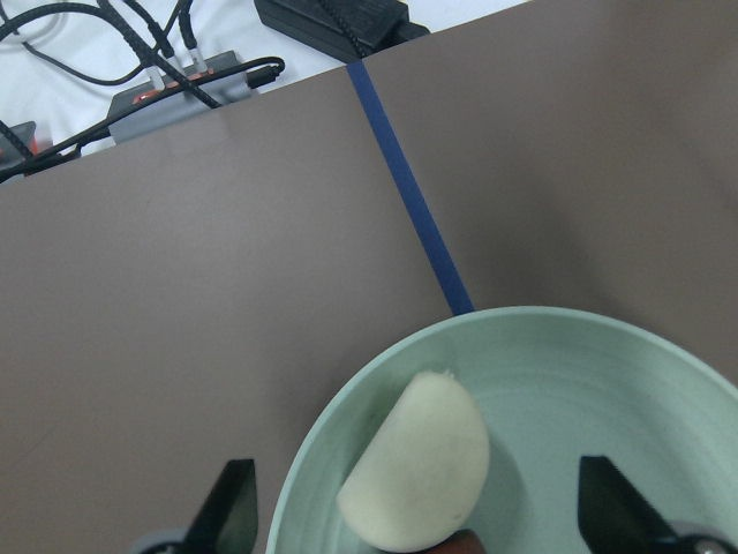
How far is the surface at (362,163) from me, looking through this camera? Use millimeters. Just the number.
274
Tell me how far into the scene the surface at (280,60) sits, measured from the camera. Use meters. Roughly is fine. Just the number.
0.34
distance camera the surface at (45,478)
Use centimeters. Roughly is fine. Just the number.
23
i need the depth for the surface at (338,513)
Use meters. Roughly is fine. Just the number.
0.21
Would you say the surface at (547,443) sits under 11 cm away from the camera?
no
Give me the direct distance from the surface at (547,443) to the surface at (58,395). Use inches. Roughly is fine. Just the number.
9
